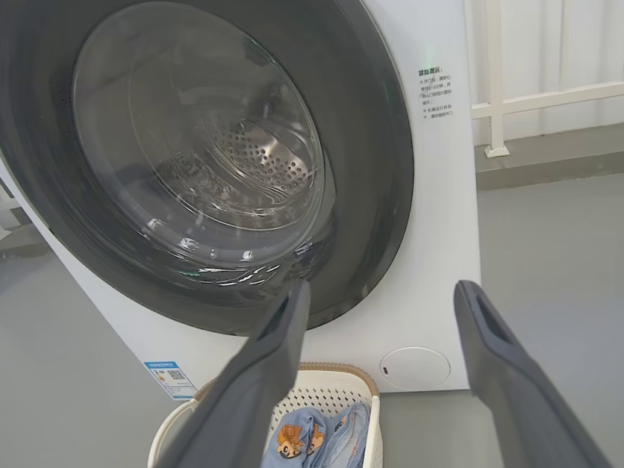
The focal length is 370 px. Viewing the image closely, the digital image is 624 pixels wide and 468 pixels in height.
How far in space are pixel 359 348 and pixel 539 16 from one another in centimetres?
103.7

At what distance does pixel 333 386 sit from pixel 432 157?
0.349m

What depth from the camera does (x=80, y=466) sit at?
67.6 centimetres

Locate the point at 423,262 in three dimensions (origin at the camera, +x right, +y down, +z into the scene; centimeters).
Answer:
(13.1, 3.4, 42.3)

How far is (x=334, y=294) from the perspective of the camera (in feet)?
1.401

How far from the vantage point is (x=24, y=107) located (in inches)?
16.44

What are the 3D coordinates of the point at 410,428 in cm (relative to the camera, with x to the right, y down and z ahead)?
(14.4, 28.8, 52.9)

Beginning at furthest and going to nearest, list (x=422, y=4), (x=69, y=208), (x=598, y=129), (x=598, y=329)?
(x=598, y=129), (x=598, y=329), (x=69, y=208), (x=422, y=4)

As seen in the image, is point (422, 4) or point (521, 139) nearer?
point (422, 4)

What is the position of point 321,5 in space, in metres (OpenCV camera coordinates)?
(0.007, -0.170, 0.273)

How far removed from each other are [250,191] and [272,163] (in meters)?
0.053

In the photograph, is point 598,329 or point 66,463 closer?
point 598,329

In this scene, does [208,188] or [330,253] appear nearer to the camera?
[330,253]

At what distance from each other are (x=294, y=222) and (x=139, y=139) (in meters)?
0.205

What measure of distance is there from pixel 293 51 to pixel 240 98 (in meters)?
0.109

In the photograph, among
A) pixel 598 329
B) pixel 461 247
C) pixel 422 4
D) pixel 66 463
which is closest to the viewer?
pixel 422 4

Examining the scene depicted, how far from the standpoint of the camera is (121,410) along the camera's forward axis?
76.5 cm

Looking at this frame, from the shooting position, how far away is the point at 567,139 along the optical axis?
41.93 inches

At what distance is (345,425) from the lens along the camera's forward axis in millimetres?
459

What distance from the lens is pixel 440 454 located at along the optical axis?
1.584 ft

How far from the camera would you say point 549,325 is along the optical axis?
602 mm

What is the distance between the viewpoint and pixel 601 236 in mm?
752

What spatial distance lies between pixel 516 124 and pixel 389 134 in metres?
1.049
